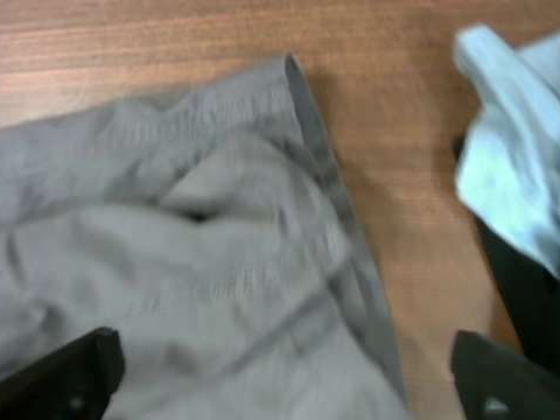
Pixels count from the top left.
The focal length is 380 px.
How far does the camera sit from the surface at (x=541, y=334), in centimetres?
18.6
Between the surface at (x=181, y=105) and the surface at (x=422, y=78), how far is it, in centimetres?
14.1
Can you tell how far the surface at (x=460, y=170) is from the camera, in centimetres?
19.4
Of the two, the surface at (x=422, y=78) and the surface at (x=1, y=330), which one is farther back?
surface at (x=1, y=330)
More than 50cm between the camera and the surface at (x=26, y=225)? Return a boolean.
False
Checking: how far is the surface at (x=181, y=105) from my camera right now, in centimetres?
23.0
